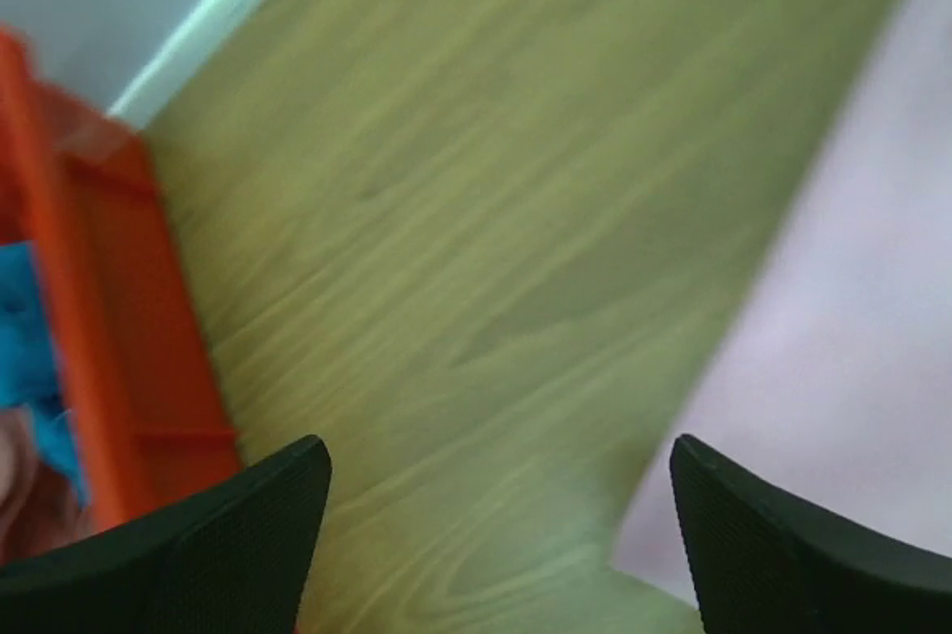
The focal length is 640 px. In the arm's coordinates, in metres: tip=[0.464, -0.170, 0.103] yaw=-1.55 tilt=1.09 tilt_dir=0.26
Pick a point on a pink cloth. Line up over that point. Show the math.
Pink cloth: at (870, 383)
Spot straight below the gripper: (609, 458)
Offset right in the picture ≈ 0.082 m
Offset up in the picture ≈ 0.018 m
Picture right, in the arm's axes = (cos(yaw), sin(yaw)) = (cos(-1.55), sin(-1.55)) = (0.021, -1.000)
Picture up, in the arm's axes = (-sin(yaw), cos(yaw)) = (1.000, 0.021)
Move = offset right · picture right + offset up · picture up = 0.082 · (0.021, -1.000) + 0.018 · (1.000, 0.021) = (0.020, -0.082) m
Goal = tip + move = (0.464, -0.170) + (0.020, -0.082) = (0.484, -0.252) m
Length of the move = √(0.020² + (-0.082)²) = 0.084 m
Already lined up (within 0.02 m)? 0.084 ≥ 0.02, so no
